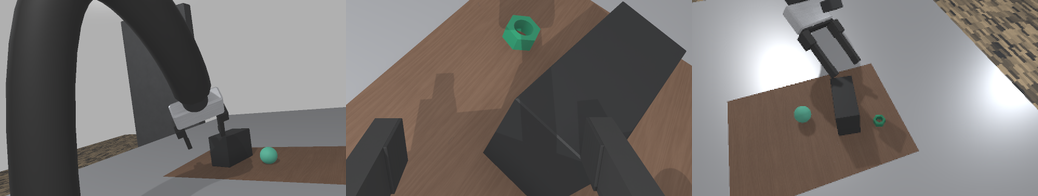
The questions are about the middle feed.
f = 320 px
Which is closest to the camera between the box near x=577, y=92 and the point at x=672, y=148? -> box near x=577, y=92
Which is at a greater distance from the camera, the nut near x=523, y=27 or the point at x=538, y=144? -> nut near x=523, y=27
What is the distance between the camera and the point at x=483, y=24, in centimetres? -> 26.3
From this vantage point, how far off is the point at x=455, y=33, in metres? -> 0.250
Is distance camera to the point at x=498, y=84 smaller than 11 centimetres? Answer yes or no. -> no
